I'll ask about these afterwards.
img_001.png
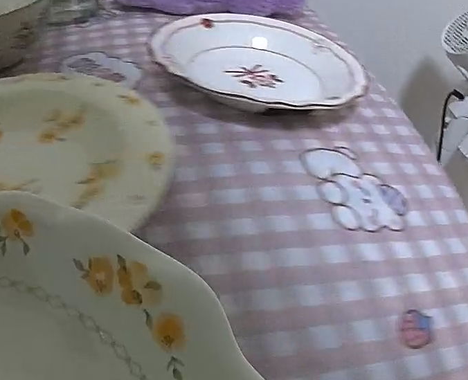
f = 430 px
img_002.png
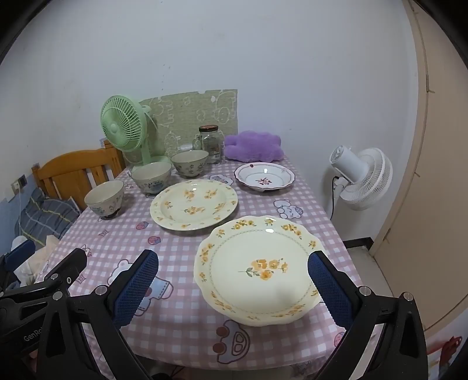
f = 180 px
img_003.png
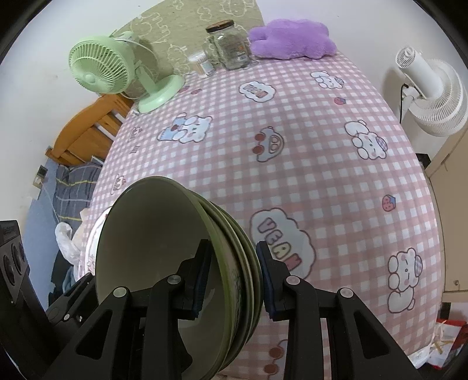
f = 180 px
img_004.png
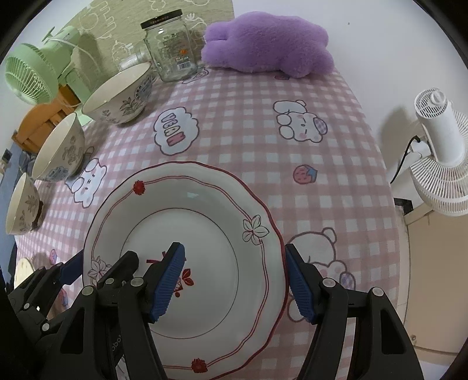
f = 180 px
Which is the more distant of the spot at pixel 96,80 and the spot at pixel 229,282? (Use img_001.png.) the spot at pixel 96,80
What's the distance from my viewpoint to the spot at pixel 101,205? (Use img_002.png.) about 350 millimeters
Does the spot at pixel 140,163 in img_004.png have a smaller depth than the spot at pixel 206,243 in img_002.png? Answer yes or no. yes
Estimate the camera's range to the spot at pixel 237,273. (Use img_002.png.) about 278 millimeters
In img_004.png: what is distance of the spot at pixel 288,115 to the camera about 197 millimeters
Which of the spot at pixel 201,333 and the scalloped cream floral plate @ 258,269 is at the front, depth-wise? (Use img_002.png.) the spot at pixel 201,333
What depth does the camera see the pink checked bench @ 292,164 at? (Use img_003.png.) about 232 millimeters
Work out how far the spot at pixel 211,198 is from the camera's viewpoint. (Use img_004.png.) about 138 millimeters
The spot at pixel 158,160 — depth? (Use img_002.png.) about 689 millimeters
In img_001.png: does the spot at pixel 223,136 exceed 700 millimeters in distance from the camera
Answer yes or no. no
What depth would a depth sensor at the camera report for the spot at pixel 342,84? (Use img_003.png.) about 259 millimeters
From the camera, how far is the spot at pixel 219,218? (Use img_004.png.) about 138 millimeters
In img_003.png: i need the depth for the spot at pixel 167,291 about 68 millimeters
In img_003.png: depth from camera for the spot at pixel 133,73 about 313 millimeters
